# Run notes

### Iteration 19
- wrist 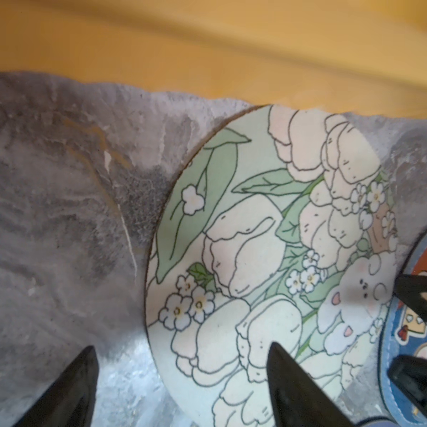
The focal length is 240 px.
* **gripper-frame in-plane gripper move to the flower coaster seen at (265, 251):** Right: 4.3 cm and up: 1.5 cm

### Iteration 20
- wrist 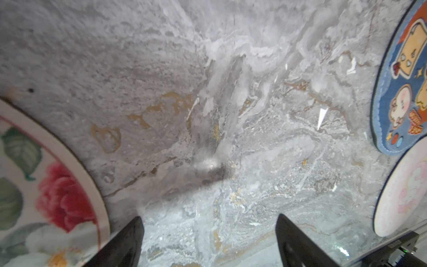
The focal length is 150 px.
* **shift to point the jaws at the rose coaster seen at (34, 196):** Left: 9.0 cm and up: 2.8 cm

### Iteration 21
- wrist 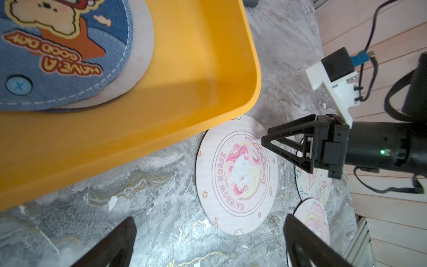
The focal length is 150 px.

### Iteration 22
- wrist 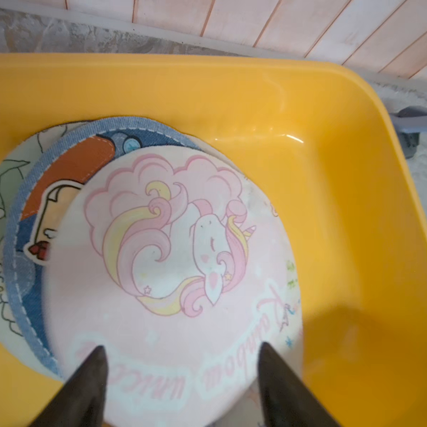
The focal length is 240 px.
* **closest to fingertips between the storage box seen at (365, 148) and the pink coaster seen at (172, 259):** The pink coaster

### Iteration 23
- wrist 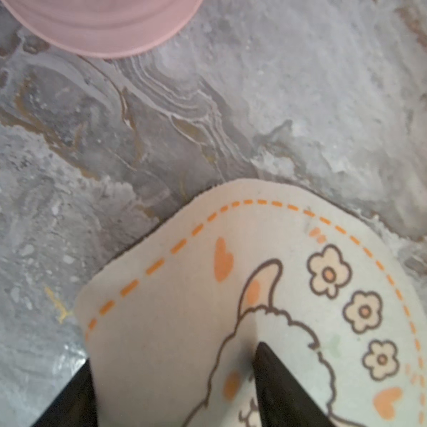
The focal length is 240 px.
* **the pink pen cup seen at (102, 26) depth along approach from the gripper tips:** 4.5 cm
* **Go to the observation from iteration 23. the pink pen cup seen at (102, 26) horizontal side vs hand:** Left
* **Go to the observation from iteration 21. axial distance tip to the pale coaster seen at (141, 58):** 12.4 cm
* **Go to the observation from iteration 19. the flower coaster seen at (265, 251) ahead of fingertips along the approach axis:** 4.3 cm
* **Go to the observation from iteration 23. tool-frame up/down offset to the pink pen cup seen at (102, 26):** Up: 10.6 cm
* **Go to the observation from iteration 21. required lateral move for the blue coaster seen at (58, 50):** Left
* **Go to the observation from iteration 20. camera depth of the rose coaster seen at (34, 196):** 7.6 cm
